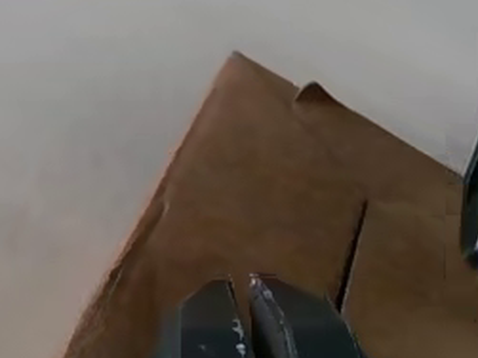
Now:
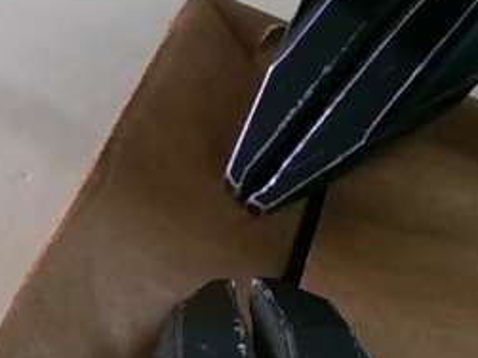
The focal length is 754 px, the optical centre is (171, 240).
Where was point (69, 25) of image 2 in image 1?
[77, 79]
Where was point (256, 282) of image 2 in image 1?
on the gripper
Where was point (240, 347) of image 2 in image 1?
on the gripper
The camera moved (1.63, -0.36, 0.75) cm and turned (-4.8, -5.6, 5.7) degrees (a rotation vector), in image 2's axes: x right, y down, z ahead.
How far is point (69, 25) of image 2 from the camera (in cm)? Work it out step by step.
Match in image 1: (77, 79)
Lens distortion: small
With the camera's turn undone = (77, 79) rotated by (4.8, 5.6, -5.7) degrees = (131, 20)
Parallax in x = 131 - 69 = 62 px
Pixels from centre = 131 - 171 = -40 px
Depth = (focal length × move right - pixels from centre × move ahead) / parallax = (754 × 1.63 - (-40) × 0.75) / 62 = (1229.02 - (-30)) / 62 = 1259.02 / 62 = 20.3 cm
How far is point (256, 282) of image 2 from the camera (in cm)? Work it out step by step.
Match in image 1: it moves with the camera, so can't triangulate
Estimated depth ≈ 9.1 cm
